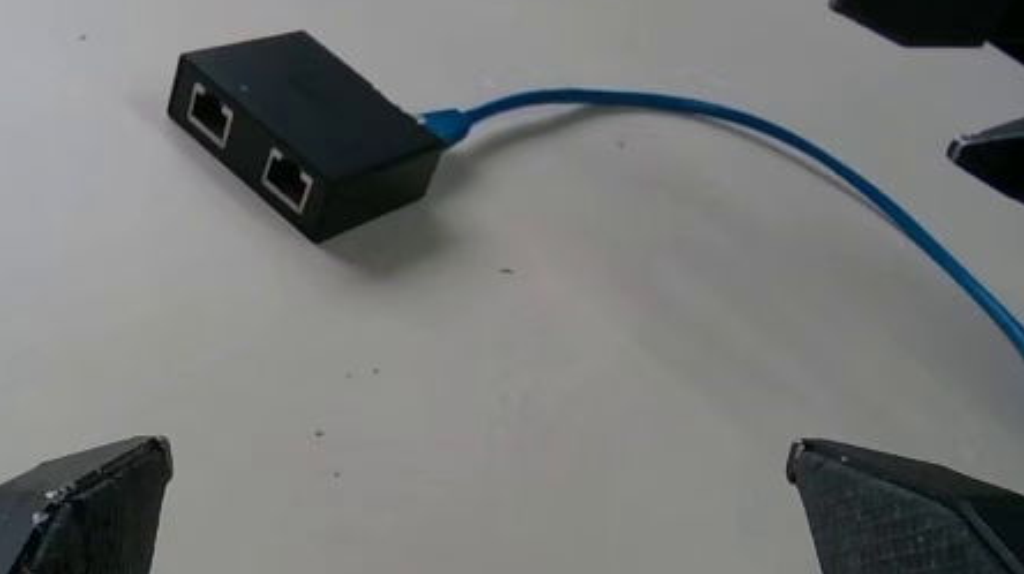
(1) Does the width of the small black box at column 273, row 107 exceed 100mm? Reply YES or NO.
Solution: NO.
(2) Give me the range from the camera to the small black box at column 273, row 107. [mm]
Solution: 235mm.
